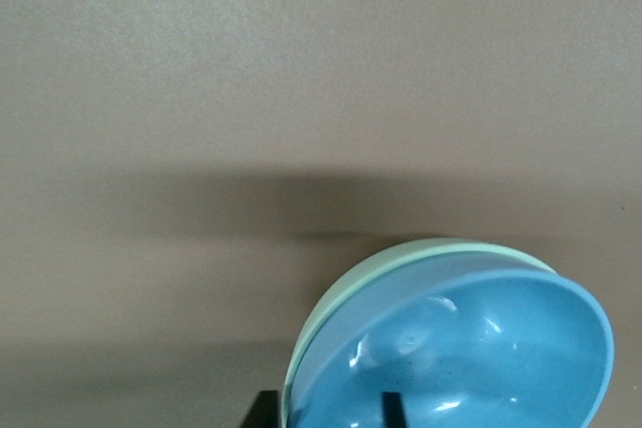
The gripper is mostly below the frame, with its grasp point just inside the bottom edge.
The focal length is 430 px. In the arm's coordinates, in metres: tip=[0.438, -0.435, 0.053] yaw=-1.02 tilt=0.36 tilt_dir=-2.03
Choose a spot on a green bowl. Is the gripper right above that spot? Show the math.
Green bowl: at (364, 281)
Spot straight below the gripper: (324, 389)
Gap right in the picture: about 0.020 m
Gap up in the picture: about 0.043 m
Picture right, in the arm's axes = (cos(yaw), sin(yaw)) = (cos(-1.02), sin(-1.02)) = (0.523, -0.852)
Picture up, in the arm's axes = (-sin(yaw), cos(yaw)) = (0.852, 0.523)
Move = gap right * picture right + gap up * picture up = 0.020 * (0.523, -0.852) + 0.043 * (0.852, 0.523) = (0.047, 0.005) m
Target = tip + move = (0.438, -0.435) + (0.047, 0.005) = (0.485, -0.430) m
Length of the move = sqrt(0.047^2 + 0.005^2) = 0.047 m
Lined up (within 0.02 m)? 0.047 >= 0.02, so no
